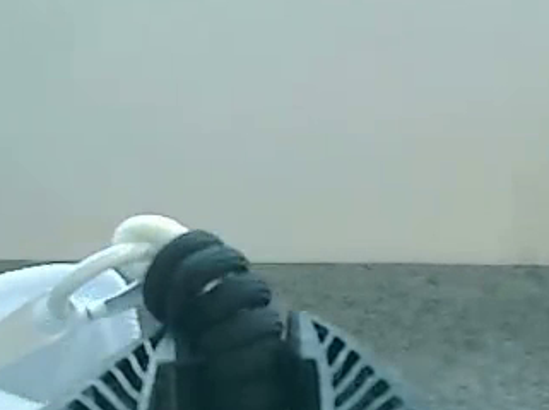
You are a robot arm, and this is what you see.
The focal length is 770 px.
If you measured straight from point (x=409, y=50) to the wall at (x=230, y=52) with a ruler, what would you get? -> 11.6cm
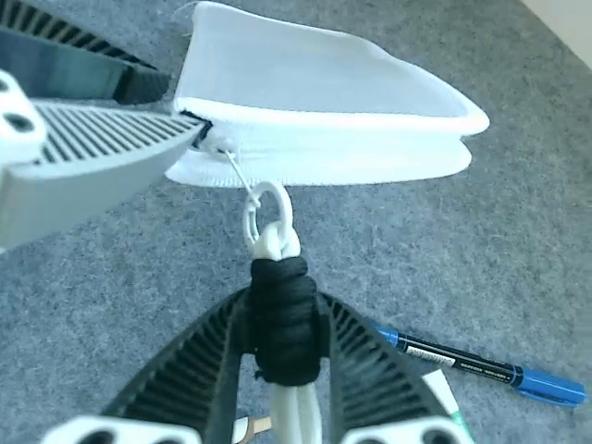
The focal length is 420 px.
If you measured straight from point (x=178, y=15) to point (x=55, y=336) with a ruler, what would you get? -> 24.3cm
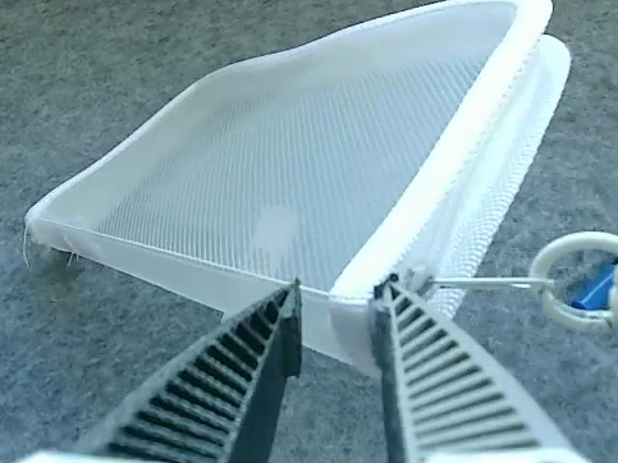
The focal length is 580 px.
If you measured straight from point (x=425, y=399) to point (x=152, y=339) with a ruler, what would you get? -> 18.5cm
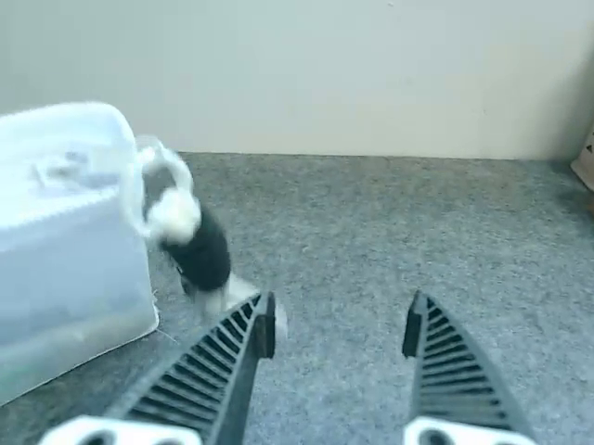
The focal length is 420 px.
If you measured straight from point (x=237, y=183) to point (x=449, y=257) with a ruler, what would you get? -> 22.0cm
